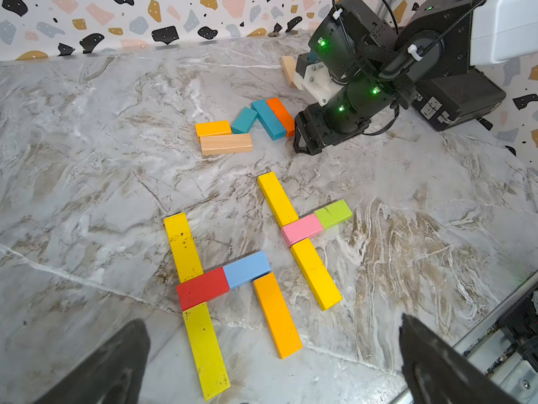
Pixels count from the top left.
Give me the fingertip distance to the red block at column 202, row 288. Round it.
25 cm
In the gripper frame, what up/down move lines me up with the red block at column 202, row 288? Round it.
16 cm down
